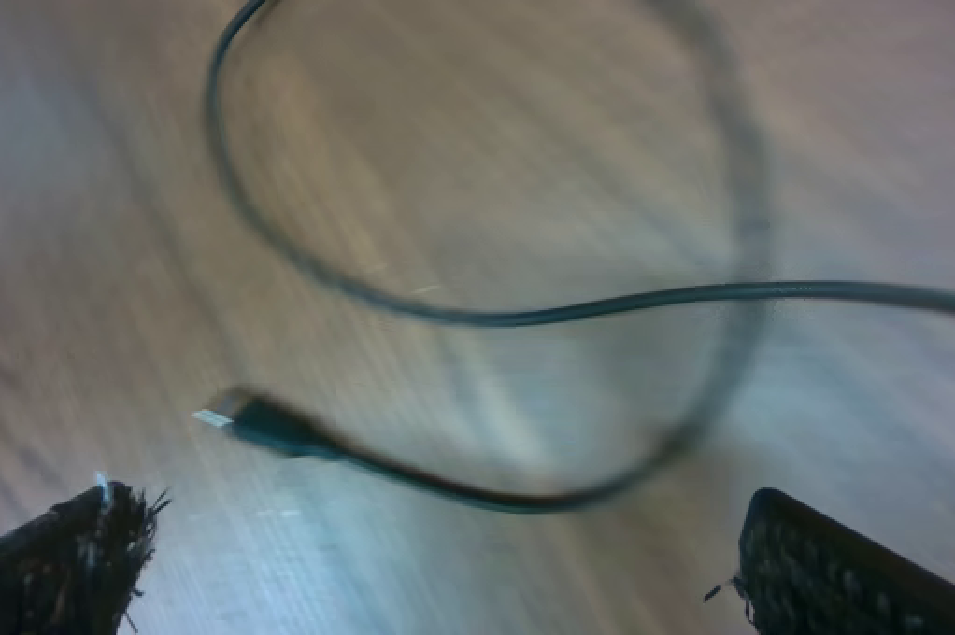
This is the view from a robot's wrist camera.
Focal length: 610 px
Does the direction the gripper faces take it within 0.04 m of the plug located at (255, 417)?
No.
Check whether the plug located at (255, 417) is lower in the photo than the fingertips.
No.
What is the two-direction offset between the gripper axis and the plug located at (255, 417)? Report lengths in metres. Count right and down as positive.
-0.070, 0.057
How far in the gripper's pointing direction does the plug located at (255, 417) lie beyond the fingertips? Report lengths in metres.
0.104
